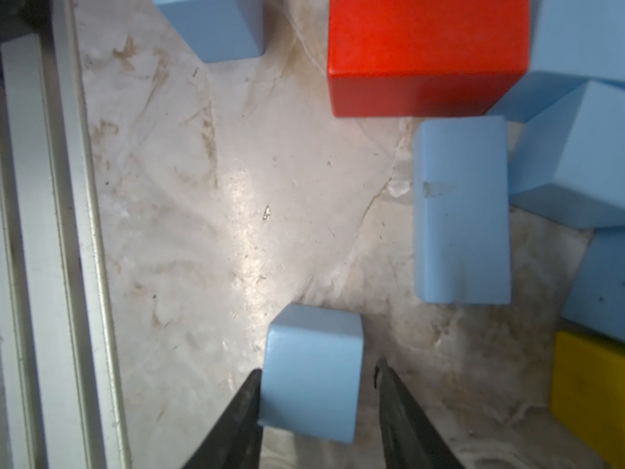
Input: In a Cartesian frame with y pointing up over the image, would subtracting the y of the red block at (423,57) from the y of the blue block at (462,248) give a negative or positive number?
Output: negative
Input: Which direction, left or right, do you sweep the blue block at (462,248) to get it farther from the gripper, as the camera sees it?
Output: right
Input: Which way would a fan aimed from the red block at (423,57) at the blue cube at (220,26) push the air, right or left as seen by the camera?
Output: left
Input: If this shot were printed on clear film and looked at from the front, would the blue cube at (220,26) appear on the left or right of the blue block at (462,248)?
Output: left
